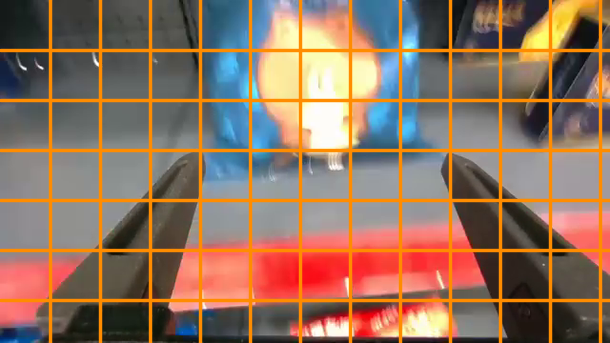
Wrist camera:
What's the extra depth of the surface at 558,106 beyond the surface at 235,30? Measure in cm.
3.6 cm.
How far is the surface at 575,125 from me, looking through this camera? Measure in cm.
25.5 cm.
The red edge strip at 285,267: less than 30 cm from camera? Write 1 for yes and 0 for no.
1
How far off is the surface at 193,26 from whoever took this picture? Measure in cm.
38.5 cm.
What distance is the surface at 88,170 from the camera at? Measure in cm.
27.2 cm.
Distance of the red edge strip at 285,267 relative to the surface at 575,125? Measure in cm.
26.2 cm.
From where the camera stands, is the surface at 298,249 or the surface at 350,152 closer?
The surface at 298,249.
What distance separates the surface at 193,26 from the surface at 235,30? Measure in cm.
21.3 cm.
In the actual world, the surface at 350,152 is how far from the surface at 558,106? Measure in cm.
17.2 cm.
